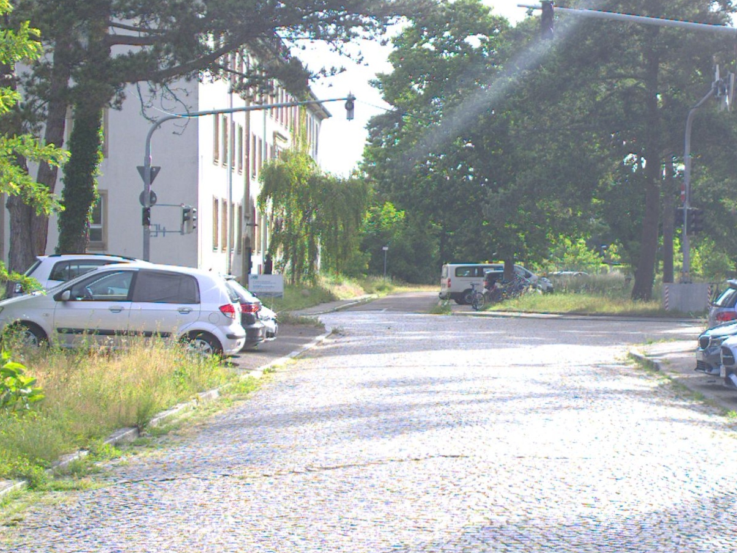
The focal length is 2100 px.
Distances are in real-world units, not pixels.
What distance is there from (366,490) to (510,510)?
1.44 m

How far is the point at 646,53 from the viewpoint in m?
69.9

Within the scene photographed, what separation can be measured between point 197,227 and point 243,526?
66.8m

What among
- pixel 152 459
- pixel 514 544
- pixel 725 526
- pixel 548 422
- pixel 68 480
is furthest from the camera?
pixel 548 422

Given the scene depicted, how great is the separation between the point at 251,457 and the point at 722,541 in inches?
230

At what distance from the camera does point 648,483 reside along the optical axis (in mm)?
15201

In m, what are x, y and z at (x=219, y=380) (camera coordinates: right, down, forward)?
(-1.80, 1.24, 25.33)

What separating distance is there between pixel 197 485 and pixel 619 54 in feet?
193

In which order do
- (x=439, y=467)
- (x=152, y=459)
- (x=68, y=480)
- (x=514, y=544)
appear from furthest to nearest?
(x=152, y=459), (x=439, y=467), (x=68, y=480), (x=514, y=544)

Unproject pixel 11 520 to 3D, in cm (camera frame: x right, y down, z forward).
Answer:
(-222, 151, 1311)

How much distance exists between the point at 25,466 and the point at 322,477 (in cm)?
217

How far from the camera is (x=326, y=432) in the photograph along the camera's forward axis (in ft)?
63.6

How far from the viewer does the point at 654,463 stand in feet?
54.8

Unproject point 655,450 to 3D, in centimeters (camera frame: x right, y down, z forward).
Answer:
(249, 150, 1811)

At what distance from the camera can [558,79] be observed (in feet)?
236

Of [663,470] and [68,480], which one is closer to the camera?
[68,480]

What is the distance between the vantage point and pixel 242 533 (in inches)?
478

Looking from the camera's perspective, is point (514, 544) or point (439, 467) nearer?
point (514, 544)

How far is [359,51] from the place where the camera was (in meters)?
49.3

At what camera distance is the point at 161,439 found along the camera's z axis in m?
19.3

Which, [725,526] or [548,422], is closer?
[725,526]

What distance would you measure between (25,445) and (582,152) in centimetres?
5704

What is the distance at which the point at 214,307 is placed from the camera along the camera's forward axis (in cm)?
2968
